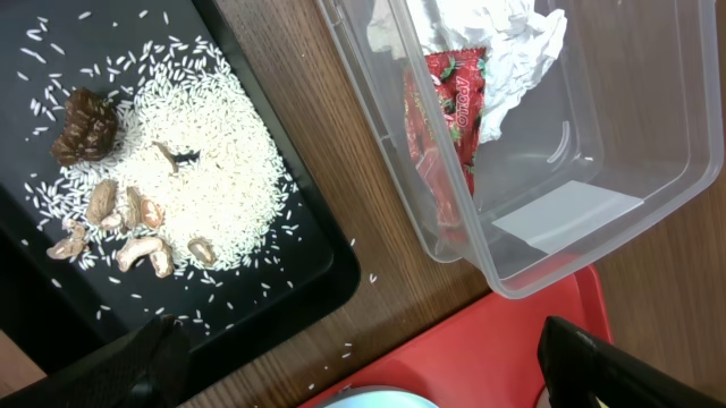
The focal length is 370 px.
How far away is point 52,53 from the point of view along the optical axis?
0.695 feet

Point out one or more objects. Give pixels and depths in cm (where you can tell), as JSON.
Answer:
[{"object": "clear tub", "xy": [590, 204]}, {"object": "red wrapper", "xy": [447, 125]}, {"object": "black tray", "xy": [47, 306], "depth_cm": 23.1}]

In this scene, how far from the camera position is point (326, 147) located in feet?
0.881

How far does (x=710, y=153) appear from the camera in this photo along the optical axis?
241mm

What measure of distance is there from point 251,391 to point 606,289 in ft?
1.183

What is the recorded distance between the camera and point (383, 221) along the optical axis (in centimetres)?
29.4

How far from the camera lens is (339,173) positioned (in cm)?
27.5

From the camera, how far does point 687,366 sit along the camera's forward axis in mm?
451

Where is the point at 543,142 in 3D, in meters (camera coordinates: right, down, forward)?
(0.156, -0.055, 0.319)

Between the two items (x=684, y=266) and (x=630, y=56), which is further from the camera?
(x=684, y=266)

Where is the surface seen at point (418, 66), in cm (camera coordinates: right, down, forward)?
(2.5, -6.5, 17.2)

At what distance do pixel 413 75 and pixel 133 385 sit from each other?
16.0 centimetres

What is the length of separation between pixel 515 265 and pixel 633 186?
116 millimetres

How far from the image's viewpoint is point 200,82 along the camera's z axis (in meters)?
0.236

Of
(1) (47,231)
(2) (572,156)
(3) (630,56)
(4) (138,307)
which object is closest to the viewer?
(1) (47,231)

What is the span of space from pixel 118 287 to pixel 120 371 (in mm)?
210

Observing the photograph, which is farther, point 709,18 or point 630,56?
point 630,56

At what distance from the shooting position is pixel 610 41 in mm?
281
